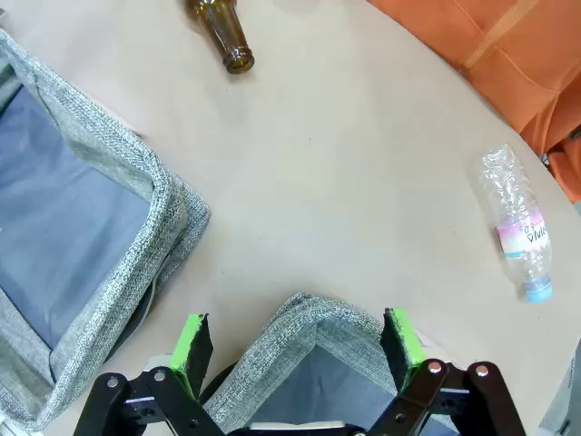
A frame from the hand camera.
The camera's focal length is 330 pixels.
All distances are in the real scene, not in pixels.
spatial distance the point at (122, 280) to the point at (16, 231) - 18.3cm
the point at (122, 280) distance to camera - 15.0cm
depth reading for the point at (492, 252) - 30.0cm
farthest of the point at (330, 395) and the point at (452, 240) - The point at (452, 240)
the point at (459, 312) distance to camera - 28.4cm
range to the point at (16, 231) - 22.5cm
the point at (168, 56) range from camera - 27.9cm
